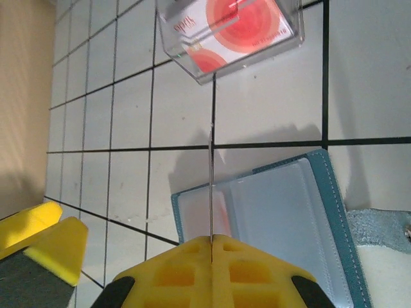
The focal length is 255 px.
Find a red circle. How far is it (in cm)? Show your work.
Pixel: (241, 22)
Edges: (210, 26), (278, 26)
Apparent size = 278 − 210 = 68 px
Actual size ≈ 5.0 cm
Distance from the camera = focal length × actual size / apparent size = 255 × 5.0 / 68 = 18.8 cm
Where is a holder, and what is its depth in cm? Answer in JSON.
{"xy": [282, 212], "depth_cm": 17.9}
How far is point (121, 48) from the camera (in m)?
0.364
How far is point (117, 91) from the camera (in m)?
0.365
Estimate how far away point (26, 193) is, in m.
0.623
